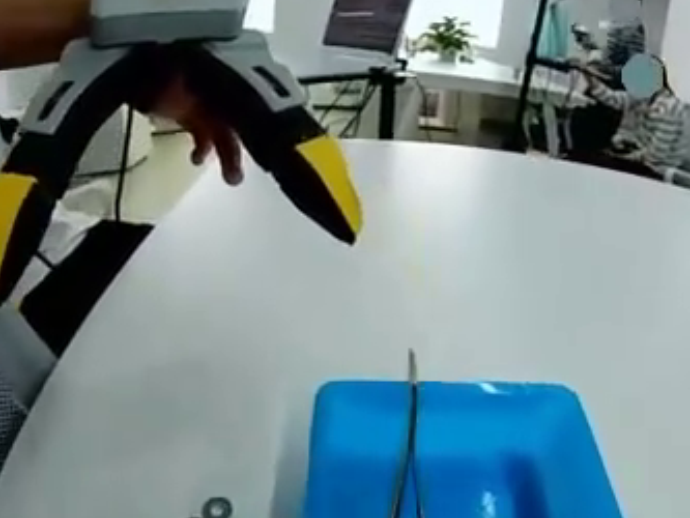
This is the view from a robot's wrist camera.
Estimate depth: the spot at pixel x=311, y=19. [meters] Number only. 3.8
Please tell me the depth of the spot at pixel x=541, y=152 as seen from the camera. [meters] Number only. 2.2
Could you figure out which of the spot at pixel x=587, y=334 and the spot at pixel x=684, y=32 is farther away? spot at pixel x=684, y=32
From the spot at pixel x=311, y=19, how far is the spot at pixel x=541, y=152? [meters] Number only. 2.7
Measure the spot at pixel x=587, y=334 to the spot at pixel x=427, y=23, straight line. [meters] Number only. 3.3
Quick one: depth of the spot at pixel x=390, y=245? [meters] Number only. 0.4
What's the camera's distance to the spot at pixel x=427, y=23? [meters] Number only. 3.0
